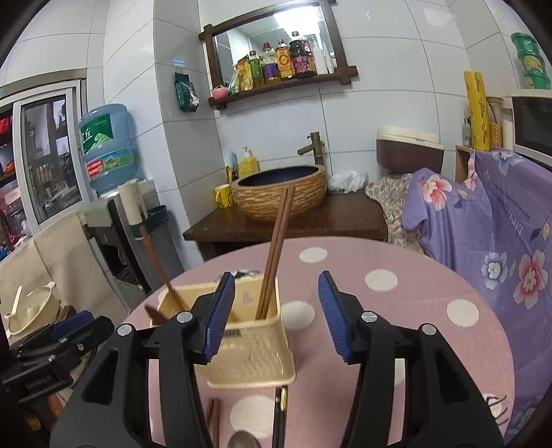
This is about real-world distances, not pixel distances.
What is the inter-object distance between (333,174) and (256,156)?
41.3cm

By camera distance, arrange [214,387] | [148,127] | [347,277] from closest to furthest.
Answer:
[214,387] < [347,277] < [148,127]

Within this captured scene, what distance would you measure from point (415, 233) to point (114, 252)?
4.191ft

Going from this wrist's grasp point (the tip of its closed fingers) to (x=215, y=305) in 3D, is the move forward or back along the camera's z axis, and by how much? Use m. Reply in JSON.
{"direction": "back", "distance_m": 0.044}

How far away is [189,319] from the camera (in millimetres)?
73

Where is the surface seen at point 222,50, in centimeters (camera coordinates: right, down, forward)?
(-30.7, -97.5, 87.8)

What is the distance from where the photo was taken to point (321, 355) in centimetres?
26.9

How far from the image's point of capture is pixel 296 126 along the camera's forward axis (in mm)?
965

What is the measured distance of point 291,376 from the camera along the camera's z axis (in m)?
0.23

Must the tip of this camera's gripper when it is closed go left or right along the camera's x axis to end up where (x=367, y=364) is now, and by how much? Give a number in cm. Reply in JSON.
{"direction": "right", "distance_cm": 2.8}

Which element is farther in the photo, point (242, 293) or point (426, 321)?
point (426, 321)

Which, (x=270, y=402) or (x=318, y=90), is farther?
(x=318, y=90)

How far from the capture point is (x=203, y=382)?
0.800 feet

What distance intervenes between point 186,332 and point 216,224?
83.4 centimetres

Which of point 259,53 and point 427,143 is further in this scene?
point 259,53

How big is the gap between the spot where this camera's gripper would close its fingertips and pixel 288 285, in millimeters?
328

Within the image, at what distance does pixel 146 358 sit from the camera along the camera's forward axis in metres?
0.06

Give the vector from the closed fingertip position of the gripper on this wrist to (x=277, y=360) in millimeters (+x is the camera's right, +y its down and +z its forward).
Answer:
(0, 120, 75)

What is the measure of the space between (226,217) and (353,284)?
658mm

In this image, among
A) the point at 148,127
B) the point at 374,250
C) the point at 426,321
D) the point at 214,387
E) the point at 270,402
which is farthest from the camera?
the point at 148,127

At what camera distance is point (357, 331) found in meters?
0.07

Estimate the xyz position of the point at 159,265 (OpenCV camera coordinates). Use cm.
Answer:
(-14.2, 5.2, 22.6)

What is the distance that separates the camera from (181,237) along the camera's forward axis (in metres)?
0.96

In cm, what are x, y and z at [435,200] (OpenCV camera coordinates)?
(45.9, -6.5, 48.3)

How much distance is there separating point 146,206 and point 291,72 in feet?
2.94

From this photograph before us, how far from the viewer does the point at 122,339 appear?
0.06 metres

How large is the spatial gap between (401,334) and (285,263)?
0.46m
